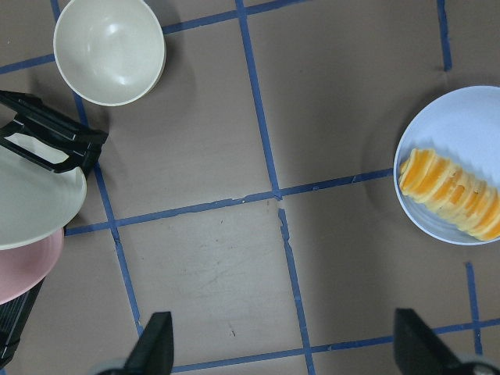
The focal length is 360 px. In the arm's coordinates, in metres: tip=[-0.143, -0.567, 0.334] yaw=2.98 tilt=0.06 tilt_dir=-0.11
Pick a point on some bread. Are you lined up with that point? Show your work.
Bread: pixel (461, 198)
Where the gripper would land: (277, 201)
Gap right in the picture ≈ 0.222 m
Gap up in the picture ≈ 0.007 m
Picture right, in the arm's axes = (cos(yaw), sin(yaw)) = (cos(2.98), sin(2.98)) = (-0.987, 0.161)
Picture up, in the arm's axes = (-sin(yaw), cos(yaw)) = (-0.161, -0.987)
Move = gap right · picture right + gap up · picture up = 0.222 · (-0.987, 0.161) + 0.007 · (-0.161, -0.987) = (-0.220, 0.029) m
Target = tip + move = (-0.143, -0.567) + (-0.220, 0.029) = (-0.363, -0.538) m
Length of the move = √((-0.220)² + 0.029²) = 0.222 m
Lined up (within 0.02 m)? 0.222 ≥ 0.02, so no
